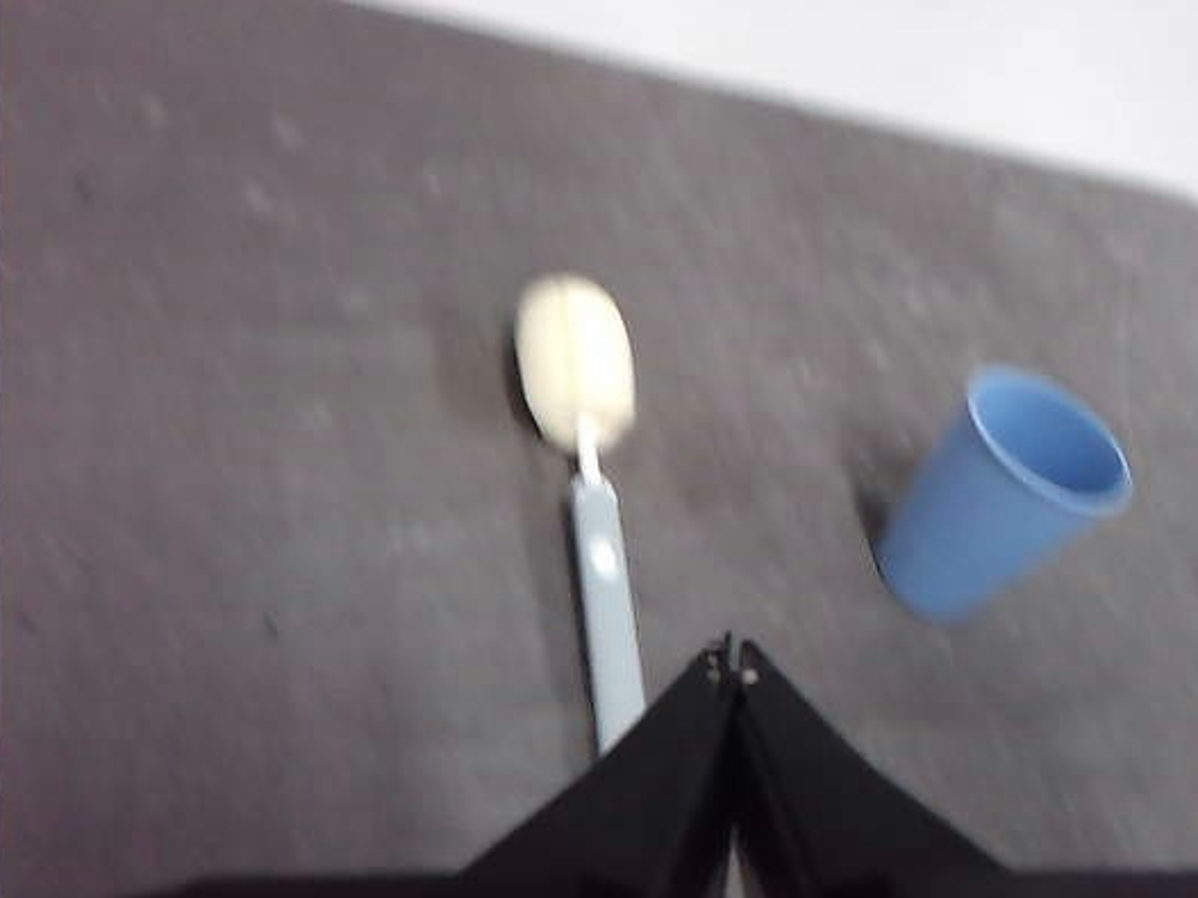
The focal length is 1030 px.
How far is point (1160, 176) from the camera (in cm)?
110.5
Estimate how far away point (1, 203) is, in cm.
45.1
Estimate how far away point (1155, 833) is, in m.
0.470
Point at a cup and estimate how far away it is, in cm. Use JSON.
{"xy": [1019, 517], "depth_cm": 43.5}
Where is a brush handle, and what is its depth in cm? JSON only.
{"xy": [610, 630], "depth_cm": 39.9}
